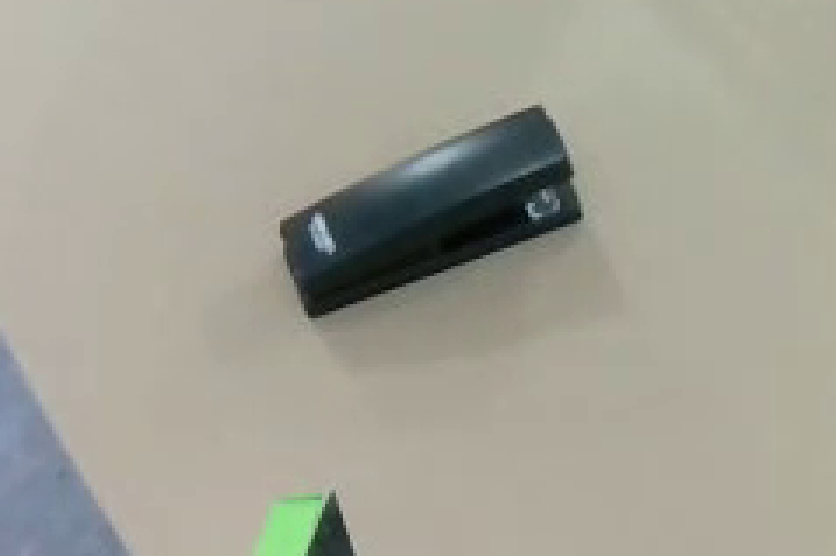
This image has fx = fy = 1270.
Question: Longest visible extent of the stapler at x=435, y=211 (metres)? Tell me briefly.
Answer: The longest visible dimension of the stapler at x=435, y=211 is 0.114 m.

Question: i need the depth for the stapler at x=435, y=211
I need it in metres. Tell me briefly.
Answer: The stapler at x=435, y=211 sits 0.475 m from the camera.

